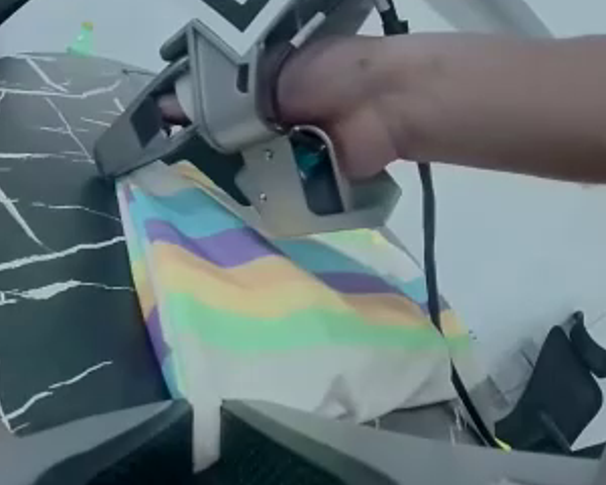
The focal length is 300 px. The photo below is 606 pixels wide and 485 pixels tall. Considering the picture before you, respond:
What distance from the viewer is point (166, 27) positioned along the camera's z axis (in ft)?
2.717

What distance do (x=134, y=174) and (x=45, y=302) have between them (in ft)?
0.372

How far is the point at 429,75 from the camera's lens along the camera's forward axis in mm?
125

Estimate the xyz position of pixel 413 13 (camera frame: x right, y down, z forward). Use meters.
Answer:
(0.387, -0.701, 0.864)

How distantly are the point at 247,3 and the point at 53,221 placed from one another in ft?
0.463

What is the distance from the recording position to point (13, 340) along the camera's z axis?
75 mm

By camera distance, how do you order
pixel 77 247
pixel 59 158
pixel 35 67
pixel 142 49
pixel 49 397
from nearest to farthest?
1. pixel 49 397
2. pixel 77 247
3. pixel 59 158
4. pixel 35 67
5. pixel 142 49

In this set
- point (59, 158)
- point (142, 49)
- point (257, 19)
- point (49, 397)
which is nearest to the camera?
point (49, 397)

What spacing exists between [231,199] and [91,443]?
7.13 inches

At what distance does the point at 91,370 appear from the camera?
0.092m

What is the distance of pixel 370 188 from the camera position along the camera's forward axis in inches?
6.13

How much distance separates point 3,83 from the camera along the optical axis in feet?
0.561

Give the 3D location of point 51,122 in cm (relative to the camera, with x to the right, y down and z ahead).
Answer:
(-19.6, -10.4, 18.3)

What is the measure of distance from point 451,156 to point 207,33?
0.122 meters

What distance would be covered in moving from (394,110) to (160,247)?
0.128 metres

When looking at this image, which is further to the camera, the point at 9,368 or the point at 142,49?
the point at 142,49

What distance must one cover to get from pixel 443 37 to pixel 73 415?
0.681 feet

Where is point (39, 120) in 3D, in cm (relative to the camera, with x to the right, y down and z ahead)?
(-20.3, -10.5, 17.4)

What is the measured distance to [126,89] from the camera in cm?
34.5

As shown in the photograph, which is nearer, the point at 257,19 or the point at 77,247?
the point at 257,19

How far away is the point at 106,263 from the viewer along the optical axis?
0.436ft

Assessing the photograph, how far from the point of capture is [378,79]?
130mm

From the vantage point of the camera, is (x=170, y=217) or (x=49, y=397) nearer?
(x=49, y=397)
